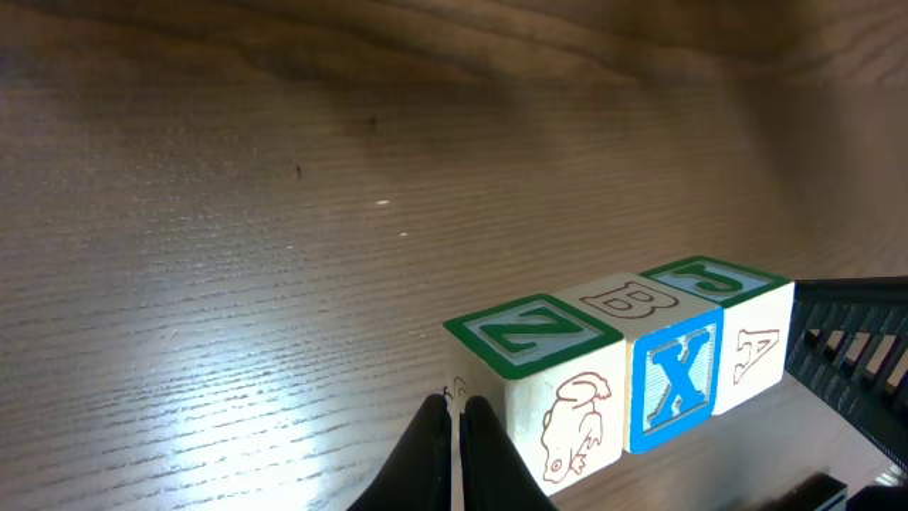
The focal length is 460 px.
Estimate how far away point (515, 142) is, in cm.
23.3
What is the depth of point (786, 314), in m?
0.119
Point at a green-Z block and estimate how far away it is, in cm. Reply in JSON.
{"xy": [528, 334], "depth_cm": 9.9}
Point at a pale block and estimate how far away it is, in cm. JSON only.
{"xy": [667, 320], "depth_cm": 10.2}
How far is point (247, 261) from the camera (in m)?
0.185
